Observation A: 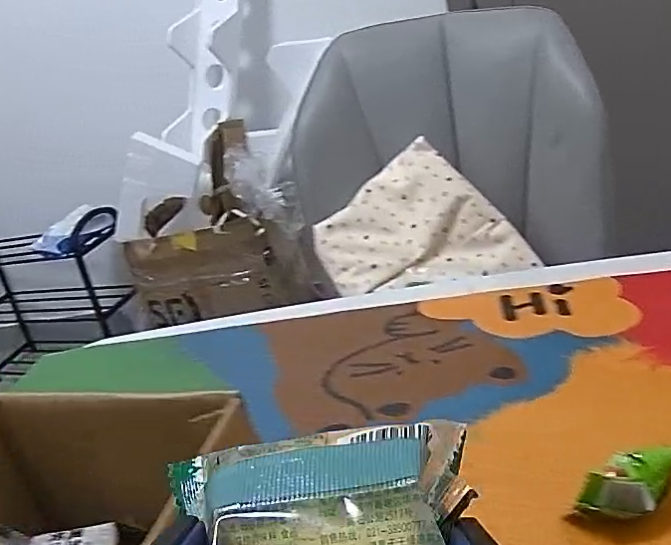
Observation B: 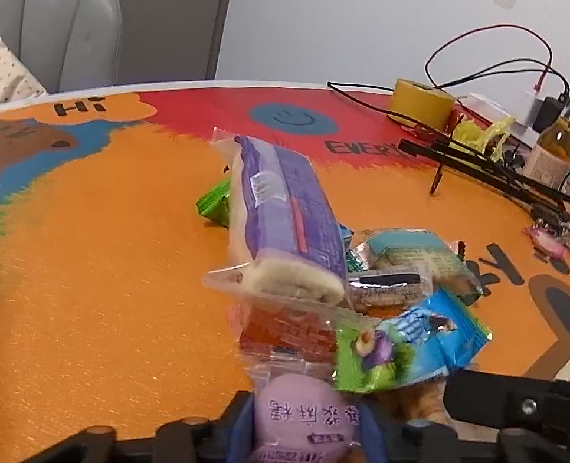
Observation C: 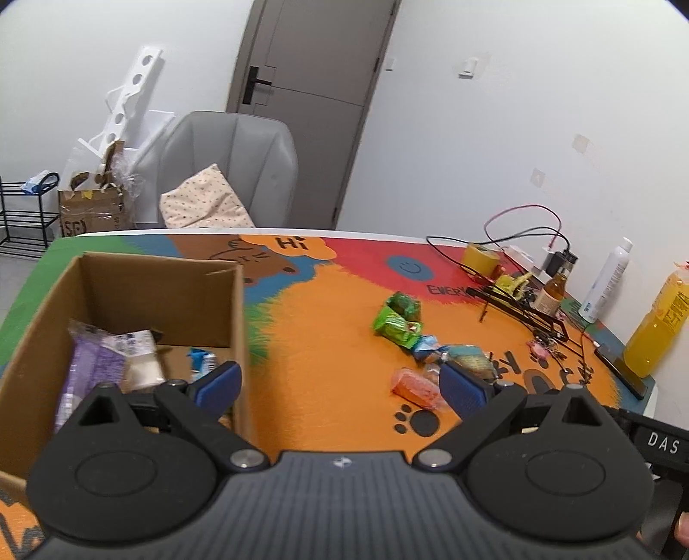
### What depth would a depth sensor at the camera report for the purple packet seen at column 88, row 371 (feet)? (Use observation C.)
0.5 ft

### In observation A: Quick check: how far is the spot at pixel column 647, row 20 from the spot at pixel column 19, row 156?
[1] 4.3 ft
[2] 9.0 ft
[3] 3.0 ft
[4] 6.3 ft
4

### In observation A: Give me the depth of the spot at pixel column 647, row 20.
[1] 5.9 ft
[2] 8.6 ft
1

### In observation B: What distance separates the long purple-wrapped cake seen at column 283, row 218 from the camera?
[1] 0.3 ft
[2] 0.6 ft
2

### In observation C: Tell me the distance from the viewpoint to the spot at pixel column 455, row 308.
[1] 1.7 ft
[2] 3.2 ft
1

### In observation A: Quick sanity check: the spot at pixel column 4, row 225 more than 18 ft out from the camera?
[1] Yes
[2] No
2

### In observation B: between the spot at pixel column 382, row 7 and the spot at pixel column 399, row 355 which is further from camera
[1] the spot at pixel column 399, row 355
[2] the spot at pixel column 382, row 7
2

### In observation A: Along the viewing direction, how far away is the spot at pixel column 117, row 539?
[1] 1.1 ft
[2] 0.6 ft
1

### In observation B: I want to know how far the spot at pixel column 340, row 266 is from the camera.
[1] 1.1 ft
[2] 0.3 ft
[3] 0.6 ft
3

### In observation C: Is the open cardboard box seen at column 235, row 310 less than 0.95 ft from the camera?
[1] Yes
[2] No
1

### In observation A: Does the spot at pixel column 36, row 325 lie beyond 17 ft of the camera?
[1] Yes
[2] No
2

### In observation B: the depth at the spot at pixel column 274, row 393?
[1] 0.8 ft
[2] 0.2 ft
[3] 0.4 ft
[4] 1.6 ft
3

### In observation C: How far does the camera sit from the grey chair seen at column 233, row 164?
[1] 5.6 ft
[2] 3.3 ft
2

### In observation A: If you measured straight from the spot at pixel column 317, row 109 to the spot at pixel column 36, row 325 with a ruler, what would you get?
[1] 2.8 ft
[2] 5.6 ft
2

